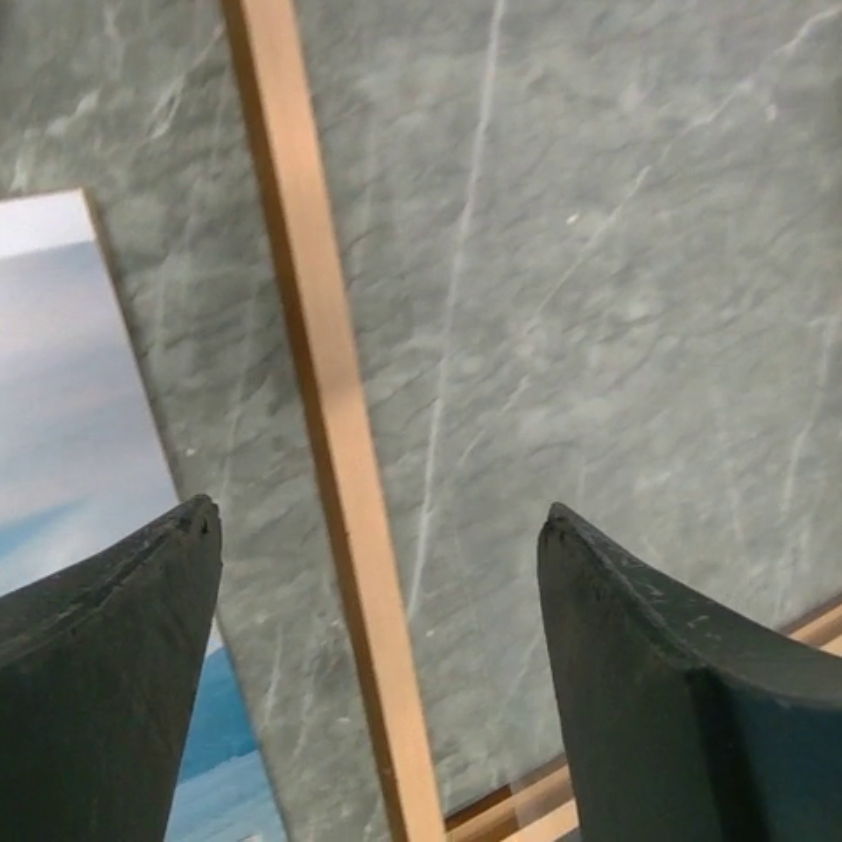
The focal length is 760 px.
Moving forward 2.2 cm along where it's aimed, does the hand stay short of the thin brown strip seen at x=353, y=551? Yes.
distance left right from fingers to the thin brown strip seen at x=353, y=551 (cm)? Left 1.4 cm.
